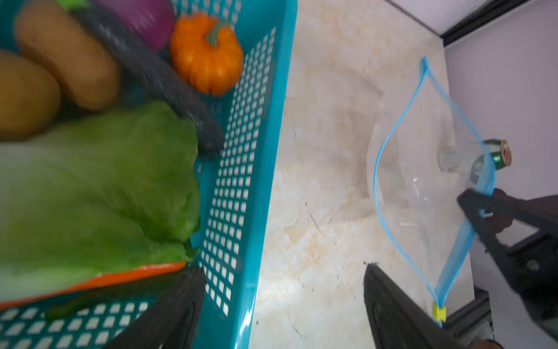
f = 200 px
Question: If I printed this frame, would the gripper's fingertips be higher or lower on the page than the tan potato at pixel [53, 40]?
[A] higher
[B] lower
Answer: [B] lower

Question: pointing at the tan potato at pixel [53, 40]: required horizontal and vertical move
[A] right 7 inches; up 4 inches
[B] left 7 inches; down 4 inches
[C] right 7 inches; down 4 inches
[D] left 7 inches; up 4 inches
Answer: [D] left 7 inches; up 4 inches

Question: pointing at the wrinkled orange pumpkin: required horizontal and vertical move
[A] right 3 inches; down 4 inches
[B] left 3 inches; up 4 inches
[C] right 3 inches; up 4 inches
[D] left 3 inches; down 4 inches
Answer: [B] left 3 inches; up 4 inches

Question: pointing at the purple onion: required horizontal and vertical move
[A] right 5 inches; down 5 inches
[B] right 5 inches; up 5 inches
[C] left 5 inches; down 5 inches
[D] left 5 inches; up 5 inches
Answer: [D] left 5 inches; up 5 inches

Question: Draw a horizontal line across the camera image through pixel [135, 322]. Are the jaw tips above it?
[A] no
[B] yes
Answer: [B] yes

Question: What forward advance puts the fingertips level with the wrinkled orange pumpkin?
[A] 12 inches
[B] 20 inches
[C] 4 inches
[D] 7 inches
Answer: [D] 7 inches

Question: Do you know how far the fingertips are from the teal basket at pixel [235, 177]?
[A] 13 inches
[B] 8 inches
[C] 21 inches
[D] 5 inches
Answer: [D] 5 inches

